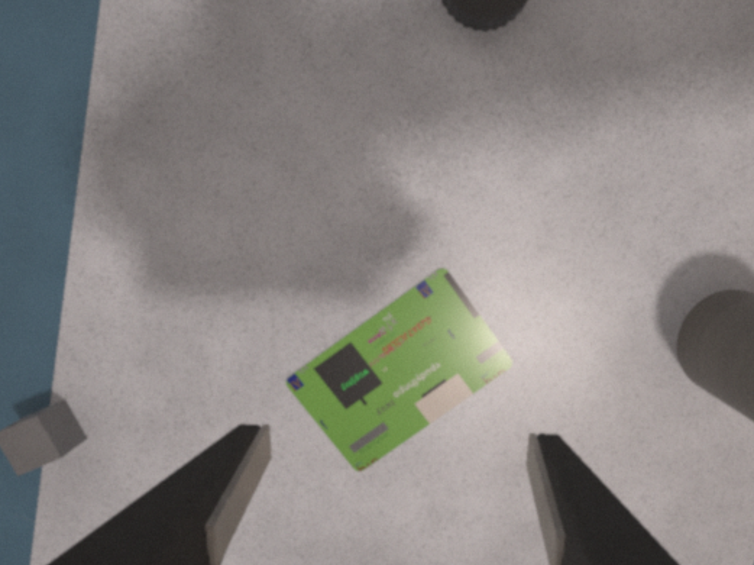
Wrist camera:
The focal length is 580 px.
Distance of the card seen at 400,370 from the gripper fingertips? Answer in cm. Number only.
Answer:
13.3
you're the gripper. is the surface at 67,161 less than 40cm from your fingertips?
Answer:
yes
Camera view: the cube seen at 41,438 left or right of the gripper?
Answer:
left
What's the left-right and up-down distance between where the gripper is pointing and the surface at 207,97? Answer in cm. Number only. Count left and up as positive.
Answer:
(8.5, 7.0)
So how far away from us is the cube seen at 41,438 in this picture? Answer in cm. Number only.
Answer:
23.2
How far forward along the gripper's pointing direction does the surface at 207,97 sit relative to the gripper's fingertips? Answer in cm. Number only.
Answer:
13.9
